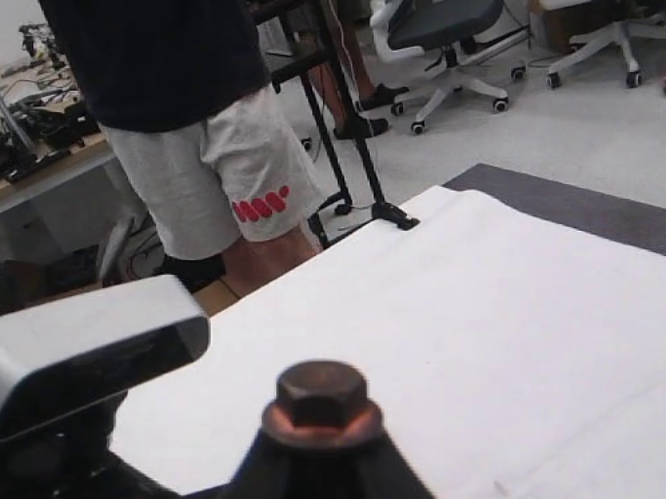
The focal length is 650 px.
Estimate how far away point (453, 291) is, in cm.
60.5
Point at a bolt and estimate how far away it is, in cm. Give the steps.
Position in the image: (320, 394)
Edge pixels: (278, 391), (367, 397)
Span in pixels = sqrt((367 - 278)^2 + (397 - 391)^2) = 89 px
Real span: about 1.5 cm
Distance from the camera = focal length * real span / span in pixels = 650 * 1.5 / 89 = 11.0 cm
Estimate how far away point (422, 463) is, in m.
0.456
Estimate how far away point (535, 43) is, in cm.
351.5
